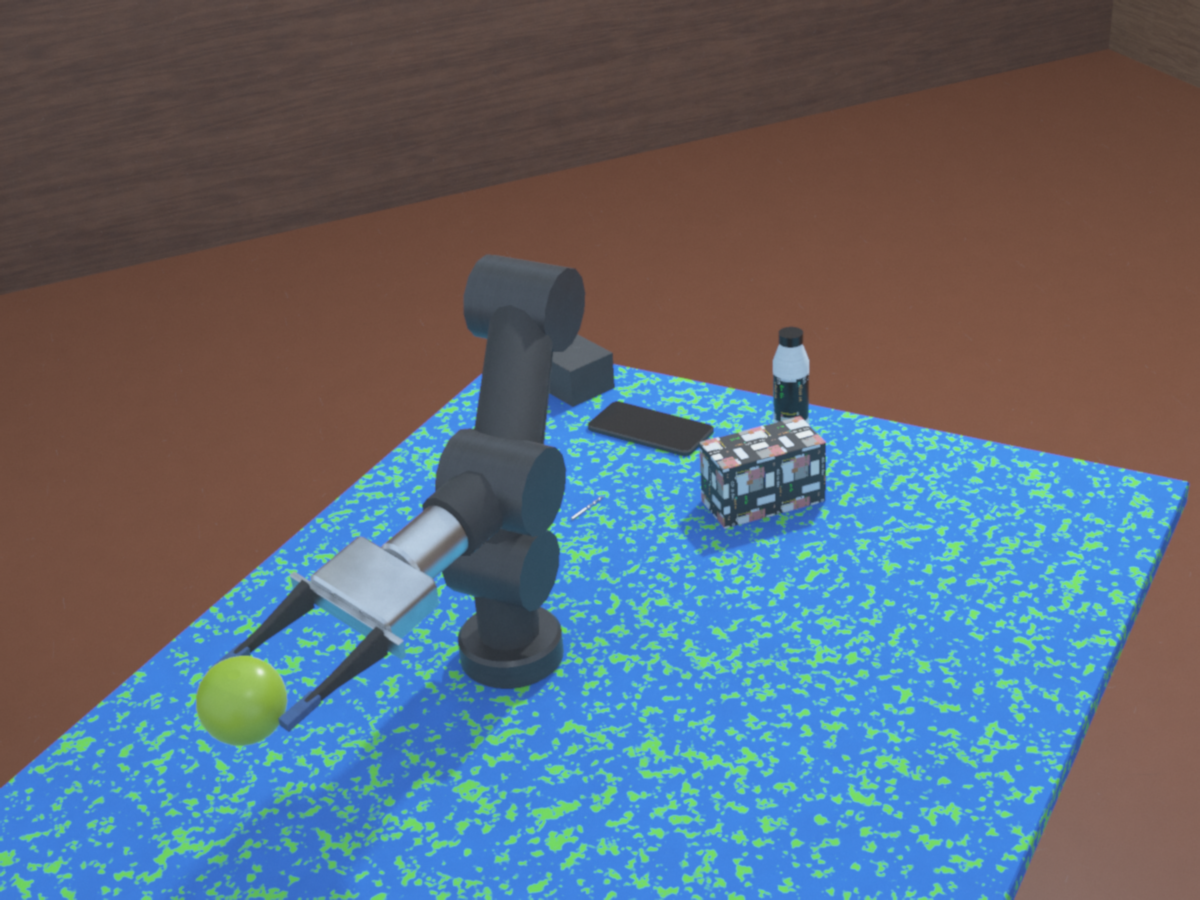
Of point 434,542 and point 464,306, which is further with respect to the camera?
point 464,306

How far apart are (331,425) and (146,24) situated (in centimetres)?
117.9

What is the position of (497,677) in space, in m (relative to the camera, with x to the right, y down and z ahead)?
(-0.102, 0.227, 1.698)

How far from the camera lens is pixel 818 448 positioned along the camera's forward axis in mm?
1921

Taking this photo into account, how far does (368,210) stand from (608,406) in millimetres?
2421

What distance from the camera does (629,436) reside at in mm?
2097

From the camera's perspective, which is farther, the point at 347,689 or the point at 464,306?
the point at 347,689

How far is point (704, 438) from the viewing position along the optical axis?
2.085 m

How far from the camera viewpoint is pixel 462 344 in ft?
12.399

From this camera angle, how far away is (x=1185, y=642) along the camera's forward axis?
2.744 m

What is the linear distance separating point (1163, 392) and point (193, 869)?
2462 mm

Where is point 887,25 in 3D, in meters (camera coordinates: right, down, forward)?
(0.812, -1.200, 4.805)

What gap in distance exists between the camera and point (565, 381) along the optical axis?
217.2 centimetres

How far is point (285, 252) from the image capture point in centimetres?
426.0

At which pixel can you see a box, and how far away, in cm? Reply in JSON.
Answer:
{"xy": [762, 471], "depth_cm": 190.7}

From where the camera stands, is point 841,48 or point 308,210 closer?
point 308,210

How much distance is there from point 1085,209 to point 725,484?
2.595m

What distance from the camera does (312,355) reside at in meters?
3.779
